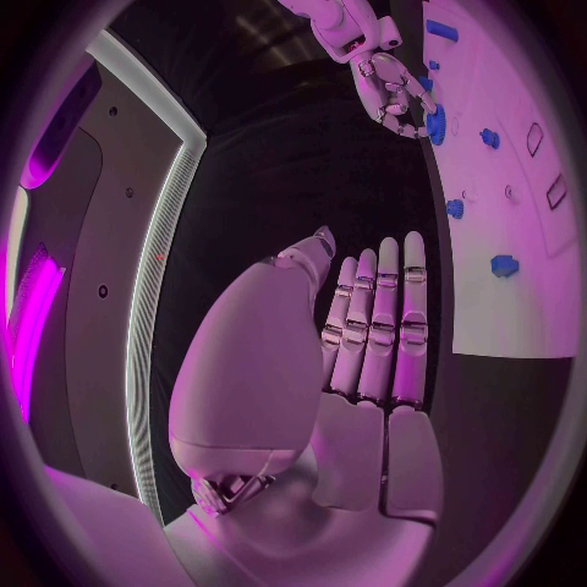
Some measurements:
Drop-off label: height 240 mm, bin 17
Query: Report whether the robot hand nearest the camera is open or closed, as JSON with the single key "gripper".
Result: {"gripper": "open"}
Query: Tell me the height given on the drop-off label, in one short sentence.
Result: The height on the drop-off label is 240 mm.
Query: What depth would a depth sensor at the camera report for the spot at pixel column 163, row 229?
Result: 103.5 centimeters
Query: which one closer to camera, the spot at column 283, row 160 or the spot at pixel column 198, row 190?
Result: the spot at column 283, row 160
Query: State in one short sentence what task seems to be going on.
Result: A robot hand seems to be picking up or placing small blue parts on a white surface.
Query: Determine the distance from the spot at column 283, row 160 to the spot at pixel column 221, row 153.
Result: 69.4 centimeters
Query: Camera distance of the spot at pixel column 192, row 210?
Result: 108.3 centimeters
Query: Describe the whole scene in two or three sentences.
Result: A pale robotic hand fills the middle of a round, fisheye view lit with purple light, and a second robotic hand reaches in from the top. On the right, several small blue parts lie on a white surface with some outlines on it. The background is mostly black, with a bright strip of light and a dark panel on the left.
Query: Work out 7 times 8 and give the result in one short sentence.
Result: 7 times 8 is 56.
